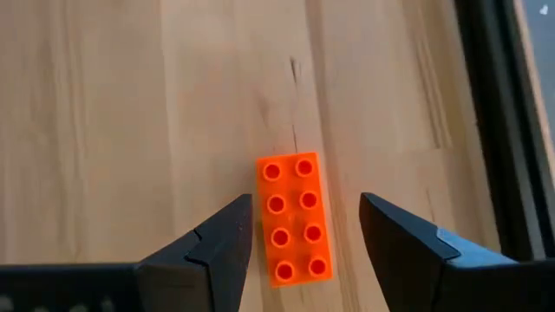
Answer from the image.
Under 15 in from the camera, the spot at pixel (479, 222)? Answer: yes
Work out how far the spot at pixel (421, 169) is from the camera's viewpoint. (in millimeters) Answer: 174 mm
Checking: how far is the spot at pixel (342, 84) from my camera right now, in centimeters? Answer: 17.6 cm
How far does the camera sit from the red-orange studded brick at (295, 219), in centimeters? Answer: 13.8 cm
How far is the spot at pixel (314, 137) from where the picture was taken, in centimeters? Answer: 17.2 cm
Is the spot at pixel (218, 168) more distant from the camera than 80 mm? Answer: yes
